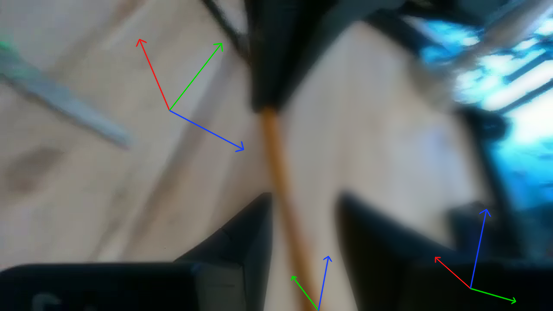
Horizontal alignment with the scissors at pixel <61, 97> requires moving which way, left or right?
left
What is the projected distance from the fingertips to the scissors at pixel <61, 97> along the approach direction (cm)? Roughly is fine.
~9 cm
